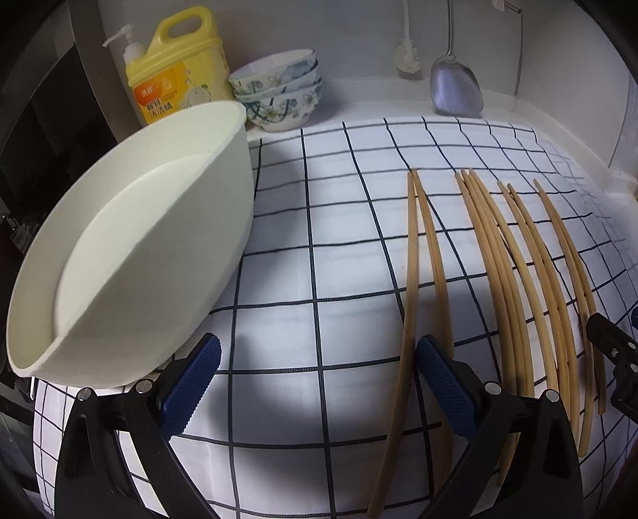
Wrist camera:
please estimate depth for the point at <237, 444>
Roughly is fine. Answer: around 9 cm
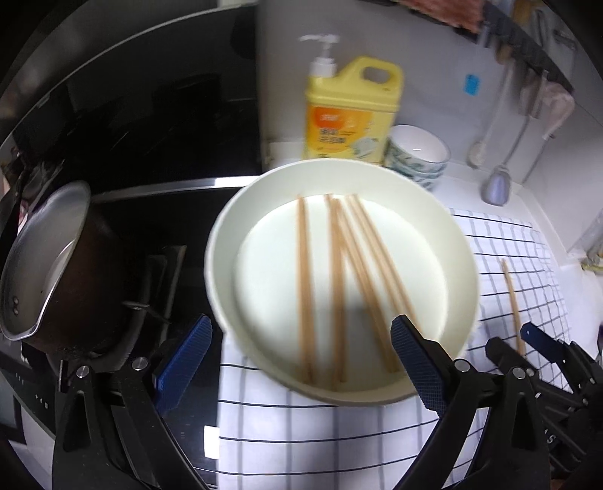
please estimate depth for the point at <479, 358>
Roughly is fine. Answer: around 22 cm
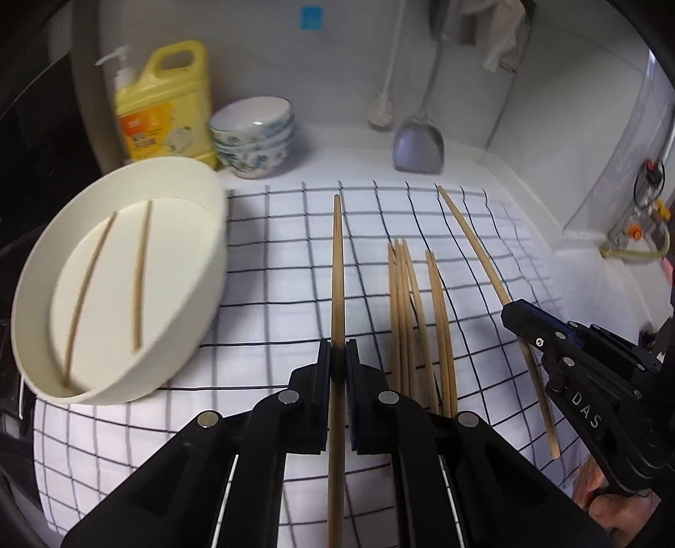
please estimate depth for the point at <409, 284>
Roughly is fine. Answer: around 26 cm
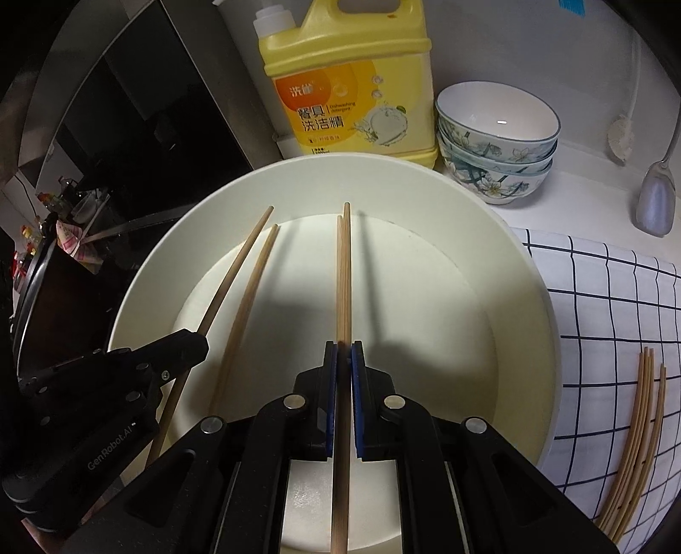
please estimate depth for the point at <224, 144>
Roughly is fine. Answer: around 24 cm
